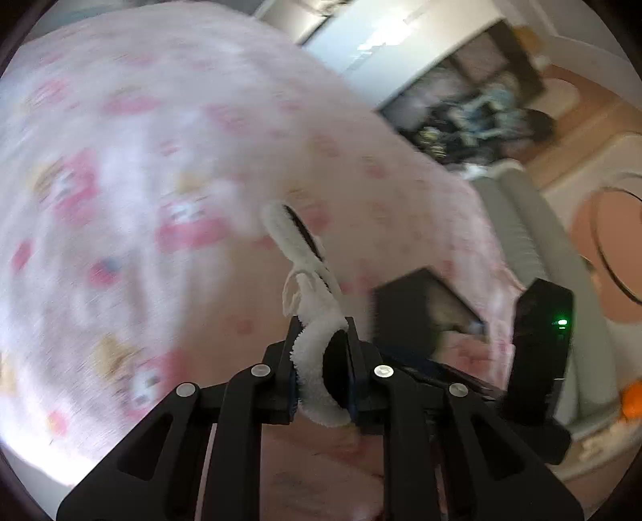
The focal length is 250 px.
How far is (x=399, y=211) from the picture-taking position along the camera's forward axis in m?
0.588

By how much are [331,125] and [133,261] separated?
0.574 m

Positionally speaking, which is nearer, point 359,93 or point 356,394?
point 356,394

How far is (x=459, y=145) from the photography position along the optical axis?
1.752 m

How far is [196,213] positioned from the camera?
9.45 inches

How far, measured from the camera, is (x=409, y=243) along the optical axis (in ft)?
1.837

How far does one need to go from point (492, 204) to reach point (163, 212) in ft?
4.762

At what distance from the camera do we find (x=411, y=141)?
72.51 inches

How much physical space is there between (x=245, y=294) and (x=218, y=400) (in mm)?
184

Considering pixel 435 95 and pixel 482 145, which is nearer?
pixel 435 95

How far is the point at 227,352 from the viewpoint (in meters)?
0.205

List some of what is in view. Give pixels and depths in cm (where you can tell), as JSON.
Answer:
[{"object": "pink patterned sheet", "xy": [141, 180], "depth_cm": 20.4}, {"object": "dark shelf", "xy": [474, 116], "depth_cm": 150.7}, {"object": "round orange table", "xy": [614, 248]}, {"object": "white plush cloth toy", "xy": [309, 341]}]

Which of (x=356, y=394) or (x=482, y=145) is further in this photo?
(x=482, y=145)

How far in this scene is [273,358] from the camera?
0.085m

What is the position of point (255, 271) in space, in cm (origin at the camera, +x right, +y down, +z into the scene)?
(-7.0, 1.0, 26.3)

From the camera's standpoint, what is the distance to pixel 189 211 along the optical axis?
23.5 cm

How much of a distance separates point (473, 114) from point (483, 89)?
0.857 feet

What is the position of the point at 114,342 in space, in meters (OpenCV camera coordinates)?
(-0.165, 0.065, 0.140)
